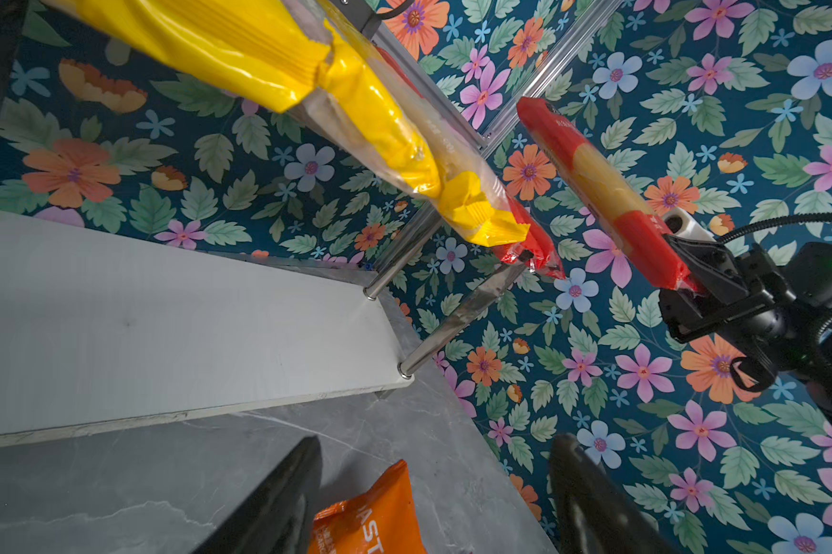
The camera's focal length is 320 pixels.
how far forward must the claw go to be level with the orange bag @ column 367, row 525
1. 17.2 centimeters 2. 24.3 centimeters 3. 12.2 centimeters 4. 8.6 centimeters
3.
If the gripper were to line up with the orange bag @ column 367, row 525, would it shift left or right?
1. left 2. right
1.
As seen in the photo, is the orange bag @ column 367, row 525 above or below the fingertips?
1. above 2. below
2.
